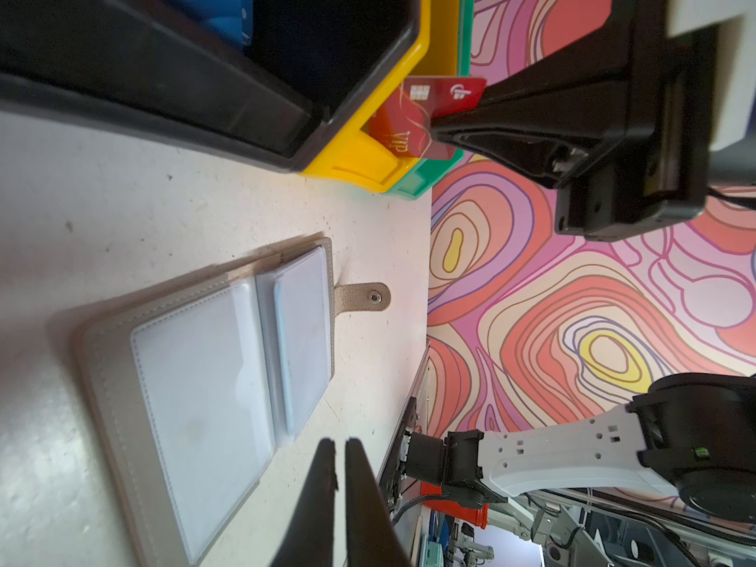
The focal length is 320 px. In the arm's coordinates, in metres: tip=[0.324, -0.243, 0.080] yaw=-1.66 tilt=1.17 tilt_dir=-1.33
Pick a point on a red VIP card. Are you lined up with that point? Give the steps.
Red VIP card: pixel (424, 99)
Spot straight below the gripper: (185, 412)
Gap right in the image ≈ 0.099 m
Gap up in the image ≈ 0.123 m
Image right, in the arm's axes = (cos(yaw), sin(yaw)) = (cos(-1.66), sin(-1.66)) = (-0.089, -0.996)
Image up, in the arm's axes = (-sin(yaw), cos(yaw)) = (0.996, -0.089)
Move = gap right · image right + gap up · image up = 0.099 · (-0.089, -0.996) + 0.123 · (0.996, -0.089) = (0.114, -0.110) m
New position = tip + move = (0.324, -0.243) + (0.114, -0.110) = (0.438, -0.353) m
Distance to move = √(0.114² + (-0.110)²) = 0.158 m
Lined up (within 0.02 m)? 0.158 ≥ 0.02, so no
